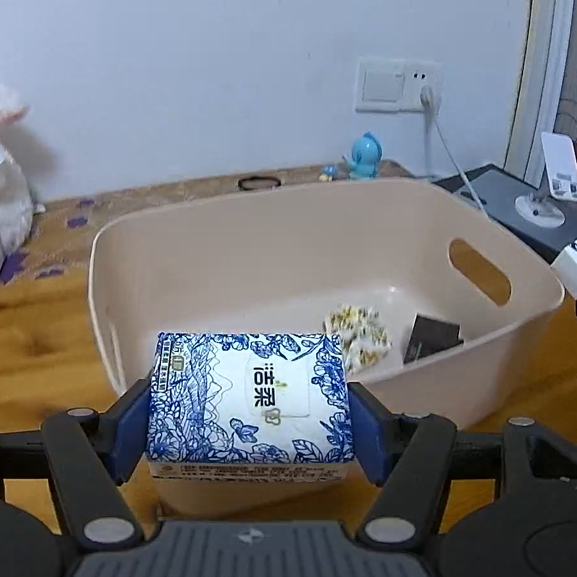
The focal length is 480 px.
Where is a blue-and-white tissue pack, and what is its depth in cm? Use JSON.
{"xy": [250, 403], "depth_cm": 13.4}
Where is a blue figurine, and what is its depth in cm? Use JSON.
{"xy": [365, 156], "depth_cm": 67.0}
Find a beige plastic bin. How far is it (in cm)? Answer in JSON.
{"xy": [528, 277], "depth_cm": 30.7}
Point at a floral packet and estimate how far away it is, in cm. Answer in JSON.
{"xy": [361, 333], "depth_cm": 38.1}
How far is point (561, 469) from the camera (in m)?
0.075
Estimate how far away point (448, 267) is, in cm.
39.5
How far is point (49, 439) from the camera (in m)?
0.087
